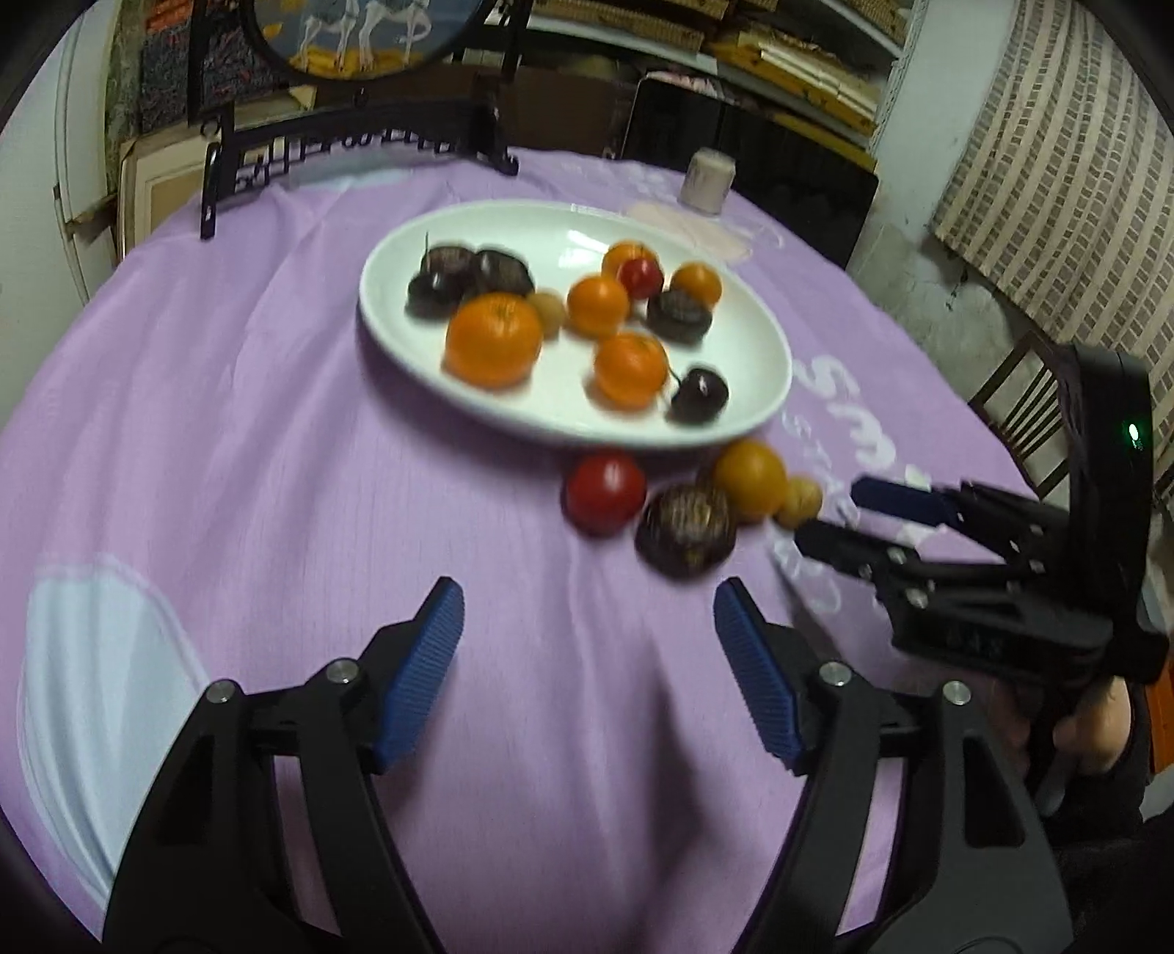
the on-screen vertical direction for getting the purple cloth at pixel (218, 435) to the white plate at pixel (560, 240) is up
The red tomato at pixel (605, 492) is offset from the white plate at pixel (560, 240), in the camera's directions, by 2.8 cm to the right, 18.4 cm down and 15.6 cm back.
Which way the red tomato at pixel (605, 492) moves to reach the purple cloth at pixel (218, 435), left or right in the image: left.
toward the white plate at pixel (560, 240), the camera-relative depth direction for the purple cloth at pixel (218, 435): farther
